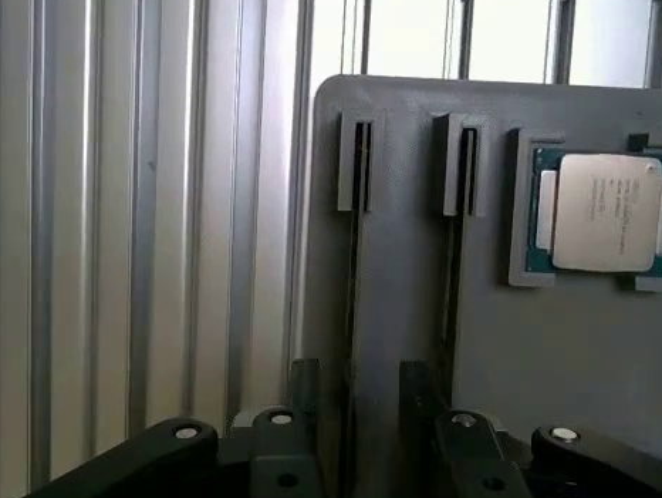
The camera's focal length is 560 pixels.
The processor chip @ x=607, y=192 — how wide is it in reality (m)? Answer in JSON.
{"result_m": 0.038}

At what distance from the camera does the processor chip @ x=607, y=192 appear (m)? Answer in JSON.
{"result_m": 0.199}

